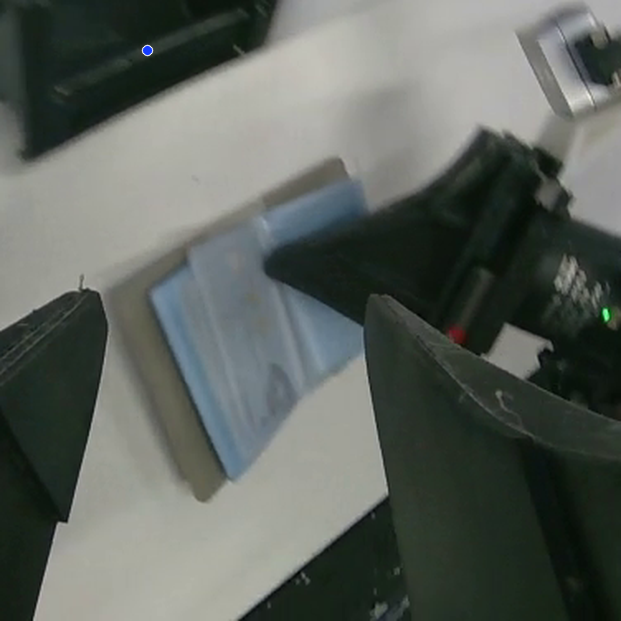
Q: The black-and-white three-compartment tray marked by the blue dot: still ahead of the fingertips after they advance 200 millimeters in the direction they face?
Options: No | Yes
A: No
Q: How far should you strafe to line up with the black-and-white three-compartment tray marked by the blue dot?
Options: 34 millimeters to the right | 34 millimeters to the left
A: 34 millimeters to the left
